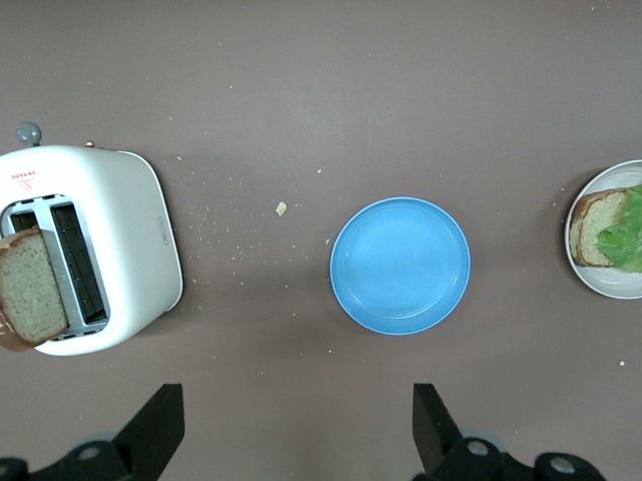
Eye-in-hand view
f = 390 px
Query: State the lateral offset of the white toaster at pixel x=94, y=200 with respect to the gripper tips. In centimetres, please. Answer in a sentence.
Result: The left/right gap between the gripper fingers and the white toaster at pixel x=94, y=200 measures 22.2 centimetres left.
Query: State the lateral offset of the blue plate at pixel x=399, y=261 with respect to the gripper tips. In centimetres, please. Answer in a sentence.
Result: The left/right gap between the gripper fingers and the blue plate at pixel x=399, y=261 measures 11.9 centimetres right.
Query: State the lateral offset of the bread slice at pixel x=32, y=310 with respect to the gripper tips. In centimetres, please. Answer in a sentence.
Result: The left/right gap between the gripper fingers and the bread slice at pixel x=32, y=310 measures 26.7 centimetres left.
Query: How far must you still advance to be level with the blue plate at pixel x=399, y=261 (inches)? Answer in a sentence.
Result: Along the tool axis, the blue plate at pixel x=399, y=261 sits beyond the tool tip by 15.8 inches.
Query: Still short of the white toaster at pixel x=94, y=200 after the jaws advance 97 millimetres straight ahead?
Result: Yes.
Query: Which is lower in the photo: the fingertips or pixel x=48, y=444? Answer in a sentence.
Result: Pixel x=48, y=444 is lower in the photo.
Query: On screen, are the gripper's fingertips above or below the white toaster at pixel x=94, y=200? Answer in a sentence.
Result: In the image, the gripper's fingertips are below the white toaster at pixel x=94, y=200.
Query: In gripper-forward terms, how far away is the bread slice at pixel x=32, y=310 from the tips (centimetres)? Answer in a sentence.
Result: The remaining forward travel before the fingers are even with the bread slice at pixel x=32, y=310 is 20.1 centimetres.
